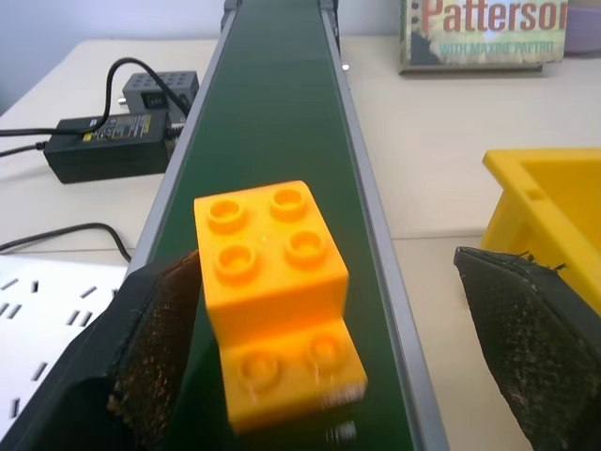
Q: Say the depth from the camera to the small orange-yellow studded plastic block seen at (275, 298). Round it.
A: approximately 3 inches
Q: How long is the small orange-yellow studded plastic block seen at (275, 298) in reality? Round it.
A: approximately 2 inches
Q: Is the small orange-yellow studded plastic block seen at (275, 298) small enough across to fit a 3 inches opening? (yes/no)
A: yes
